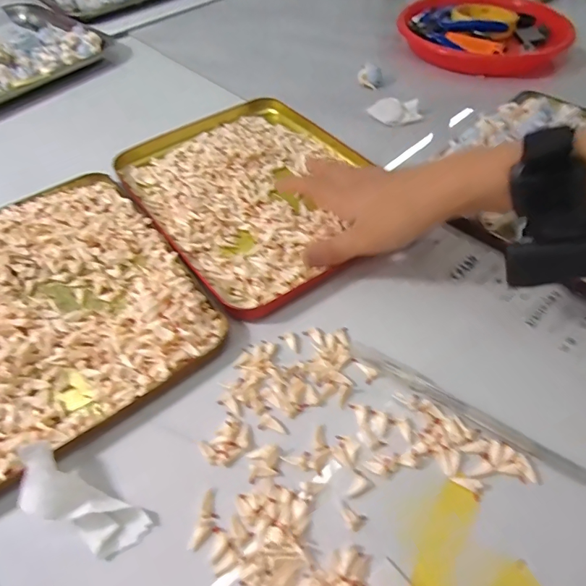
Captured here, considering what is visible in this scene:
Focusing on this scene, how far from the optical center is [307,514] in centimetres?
22.8

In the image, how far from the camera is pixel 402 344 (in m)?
0.31

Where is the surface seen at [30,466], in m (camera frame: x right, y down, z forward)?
(-0.138, 0.091, 0.216)

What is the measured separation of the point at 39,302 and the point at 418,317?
0.29 metres

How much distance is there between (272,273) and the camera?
1.071 ft

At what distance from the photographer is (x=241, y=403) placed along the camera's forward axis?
267mm

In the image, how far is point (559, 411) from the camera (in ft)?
0.86

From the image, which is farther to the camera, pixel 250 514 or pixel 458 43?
pixel 458 43

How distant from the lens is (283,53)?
614 millimetres

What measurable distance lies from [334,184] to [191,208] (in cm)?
12.6

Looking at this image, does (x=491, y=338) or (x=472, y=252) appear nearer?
(x=491, y=338)

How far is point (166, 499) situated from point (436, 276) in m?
0.25

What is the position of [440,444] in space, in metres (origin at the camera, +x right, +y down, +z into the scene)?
(0.089, 0.091, 0.247)

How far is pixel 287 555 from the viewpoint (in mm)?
215

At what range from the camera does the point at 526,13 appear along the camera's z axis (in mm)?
567

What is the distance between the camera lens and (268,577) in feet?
0.69

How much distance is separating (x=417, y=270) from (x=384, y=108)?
0.23 metres

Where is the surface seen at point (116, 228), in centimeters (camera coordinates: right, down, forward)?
(-14.9, -5.4, 34.8)

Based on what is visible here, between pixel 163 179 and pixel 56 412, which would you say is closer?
pixel 56 412

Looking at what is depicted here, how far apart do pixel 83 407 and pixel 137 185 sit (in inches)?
8.91

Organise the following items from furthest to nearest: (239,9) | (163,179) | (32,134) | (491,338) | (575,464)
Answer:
(239,9), (32,134), (163,179), (491,338), (575,464)

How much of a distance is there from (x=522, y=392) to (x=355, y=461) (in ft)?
0.40

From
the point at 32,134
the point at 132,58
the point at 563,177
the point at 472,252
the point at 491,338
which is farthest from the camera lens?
the point at 132,58
